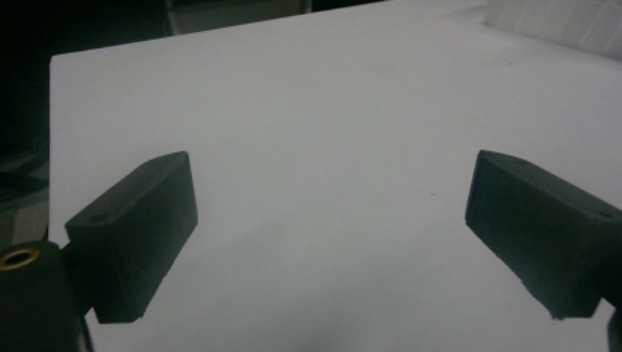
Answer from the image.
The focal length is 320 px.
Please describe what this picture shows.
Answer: Two dark gripper fingers are held apart above a mostly bare white surface, with part of a whitish ribbed container visible in the upper right corner and a dark background beyond.
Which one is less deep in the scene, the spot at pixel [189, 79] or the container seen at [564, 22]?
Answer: the spot at pixel [189, 79]
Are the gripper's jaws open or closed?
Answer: Open
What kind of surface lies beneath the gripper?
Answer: A plain white tabletop
